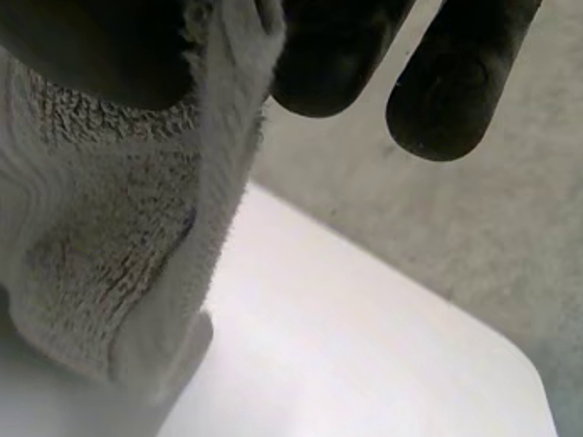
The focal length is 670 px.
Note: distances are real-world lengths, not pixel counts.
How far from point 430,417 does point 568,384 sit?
0.955 ft

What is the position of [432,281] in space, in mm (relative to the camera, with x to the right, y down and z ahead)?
(147, 65, 721)

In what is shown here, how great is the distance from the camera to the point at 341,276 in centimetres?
62.9

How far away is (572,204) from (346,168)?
0.219 metres

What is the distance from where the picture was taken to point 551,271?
69.3cm

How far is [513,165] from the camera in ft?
2.181

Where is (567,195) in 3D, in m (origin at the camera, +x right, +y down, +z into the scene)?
(0.264, -0.023, 0.665)

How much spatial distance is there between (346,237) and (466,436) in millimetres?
261

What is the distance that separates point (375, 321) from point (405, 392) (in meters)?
0.082

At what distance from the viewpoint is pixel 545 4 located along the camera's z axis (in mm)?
610

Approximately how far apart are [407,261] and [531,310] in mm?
133

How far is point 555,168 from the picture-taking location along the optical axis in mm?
658

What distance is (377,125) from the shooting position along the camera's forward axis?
67.7 centimetres

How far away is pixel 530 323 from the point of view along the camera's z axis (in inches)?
28.20

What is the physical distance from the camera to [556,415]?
746mm

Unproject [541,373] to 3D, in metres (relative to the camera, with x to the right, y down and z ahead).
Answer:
(0.259, 0.161, 0.732)

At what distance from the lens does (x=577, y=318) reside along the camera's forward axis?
0.705m

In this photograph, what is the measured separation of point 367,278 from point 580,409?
281 millimetres
